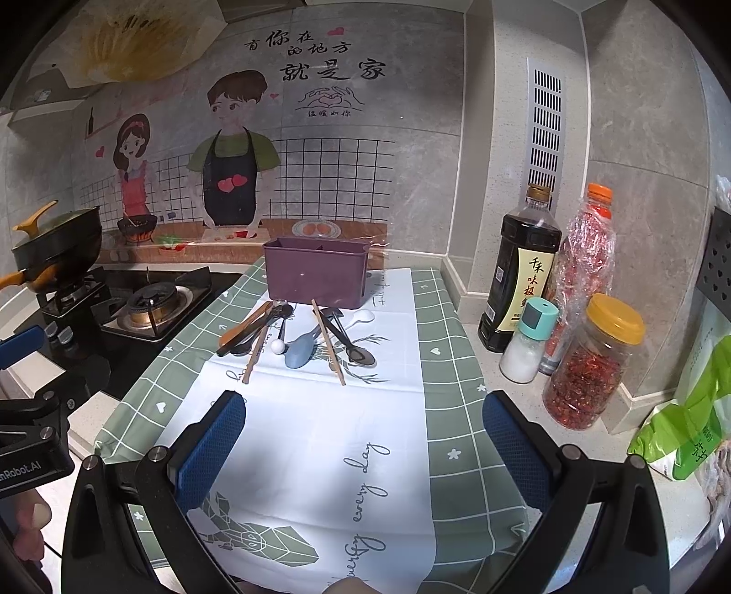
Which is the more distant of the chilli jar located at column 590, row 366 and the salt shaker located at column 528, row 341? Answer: salt shaker
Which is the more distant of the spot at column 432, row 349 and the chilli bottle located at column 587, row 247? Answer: spot at column 432, row 349
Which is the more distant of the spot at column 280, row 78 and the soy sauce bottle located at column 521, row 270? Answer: spot at column 280, row 78
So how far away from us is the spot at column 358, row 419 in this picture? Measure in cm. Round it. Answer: 30
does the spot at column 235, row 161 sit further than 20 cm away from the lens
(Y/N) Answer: Y
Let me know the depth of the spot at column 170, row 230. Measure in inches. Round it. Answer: 26
